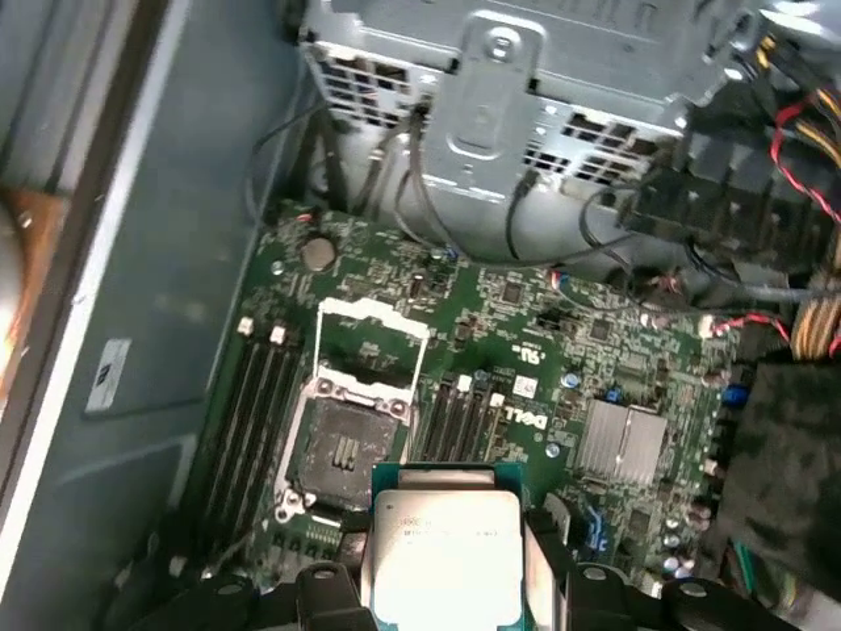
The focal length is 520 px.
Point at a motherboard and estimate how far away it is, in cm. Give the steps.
Location: (377, 349)
Edge pixels: (217, 379), (698, 497)
Size in the image = sqrt((698 - 217)^2 + (497 - 379)^2) = 495 px
Physical size ≈ 30.4 cm
Depth = focal length * physical size / size in the image = 520 * 30.4 / 495 = 31.9 cm
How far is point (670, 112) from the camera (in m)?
0.248
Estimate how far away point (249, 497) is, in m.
0.320
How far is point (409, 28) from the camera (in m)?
0.253
